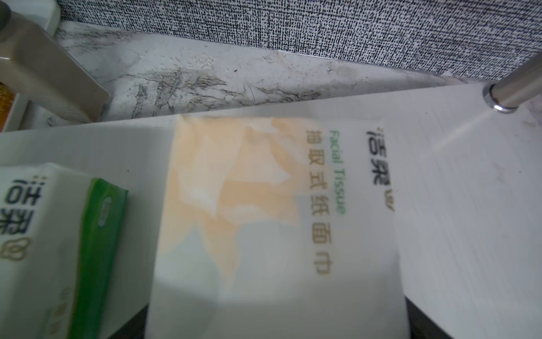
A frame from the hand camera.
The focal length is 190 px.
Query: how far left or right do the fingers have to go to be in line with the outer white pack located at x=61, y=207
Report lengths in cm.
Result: left 9.9 centimeters
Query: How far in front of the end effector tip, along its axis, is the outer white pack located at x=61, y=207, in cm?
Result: 0.8 centimeters
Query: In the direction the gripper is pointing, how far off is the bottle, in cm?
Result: 14.2 centimeters
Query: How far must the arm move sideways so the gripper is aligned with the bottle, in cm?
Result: left 20.0 centimeters
